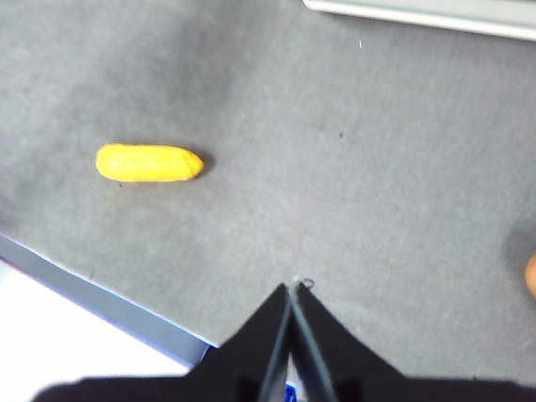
length estimate for the corn: 13.0 centimetres
the corn real width: 4.2 centimetres
